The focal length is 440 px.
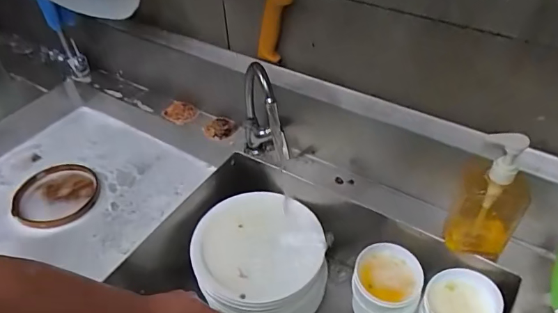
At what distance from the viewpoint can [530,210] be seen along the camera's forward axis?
662 millimetres

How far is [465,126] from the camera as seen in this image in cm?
63.7

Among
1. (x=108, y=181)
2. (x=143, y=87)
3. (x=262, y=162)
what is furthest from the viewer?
(x=143, y=87)

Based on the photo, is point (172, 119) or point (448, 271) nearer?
point (448, 271)

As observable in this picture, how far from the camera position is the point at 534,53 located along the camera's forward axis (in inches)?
21.08

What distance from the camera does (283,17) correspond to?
28.45 inches

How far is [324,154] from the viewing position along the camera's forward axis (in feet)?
2.804

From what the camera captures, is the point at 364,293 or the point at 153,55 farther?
the point at 153,55

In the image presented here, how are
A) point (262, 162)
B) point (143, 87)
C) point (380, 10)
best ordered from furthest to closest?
point (143, 87), point (262, 162), point (380, 10)

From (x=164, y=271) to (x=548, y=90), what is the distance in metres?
0.784

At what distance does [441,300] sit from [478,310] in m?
0.055

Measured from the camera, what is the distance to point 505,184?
22.88 inches

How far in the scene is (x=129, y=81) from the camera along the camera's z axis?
110.6 centimetres

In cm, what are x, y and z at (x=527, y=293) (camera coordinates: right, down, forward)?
(36.1, 19.9, 63.3)

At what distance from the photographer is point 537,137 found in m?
0.599

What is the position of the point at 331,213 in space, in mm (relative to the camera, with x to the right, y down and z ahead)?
(100, 108, 830)

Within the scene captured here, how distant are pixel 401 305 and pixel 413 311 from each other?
0.069ft

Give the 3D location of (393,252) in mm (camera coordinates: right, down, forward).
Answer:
(193, 162, 736)

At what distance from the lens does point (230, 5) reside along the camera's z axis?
889 millimetres

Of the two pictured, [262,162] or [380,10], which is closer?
[380,10]

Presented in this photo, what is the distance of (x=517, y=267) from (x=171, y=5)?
853 mm

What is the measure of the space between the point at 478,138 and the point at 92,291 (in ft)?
1.788

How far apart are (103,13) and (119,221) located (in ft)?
1.326
